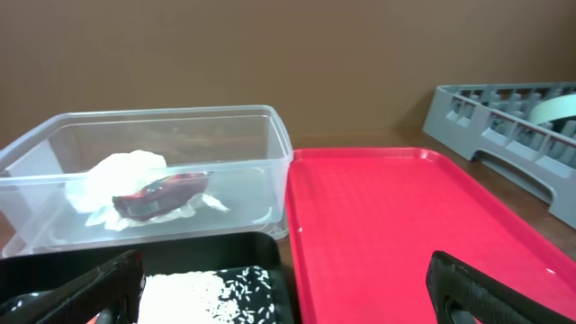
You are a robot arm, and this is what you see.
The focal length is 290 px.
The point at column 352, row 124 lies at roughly 25.9 inches from the camera.
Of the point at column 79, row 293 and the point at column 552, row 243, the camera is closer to the point at column 79, row 293.
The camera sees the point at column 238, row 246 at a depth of 11.9 inches.
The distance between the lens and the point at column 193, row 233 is 13.7 inches.
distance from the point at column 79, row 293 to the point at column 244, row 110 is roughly 16.0 inches
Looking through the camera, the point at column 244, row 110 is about 18.0 inches away.
